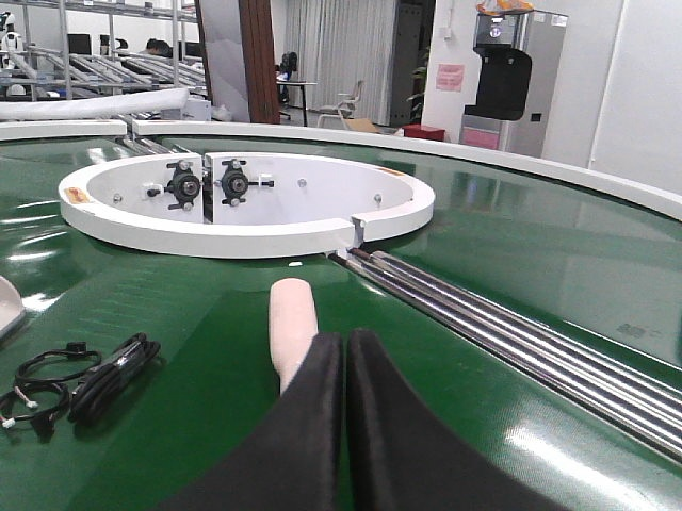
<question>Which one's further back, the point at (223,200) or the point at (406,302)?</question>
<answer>The point at (223,200).</answer>
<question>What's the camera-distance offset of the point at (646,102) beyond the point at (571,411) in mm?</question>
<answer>2772 millimeters.</answer>
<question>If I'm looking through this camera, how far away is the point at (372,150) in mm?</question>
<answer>1650 millimeters.</answer>
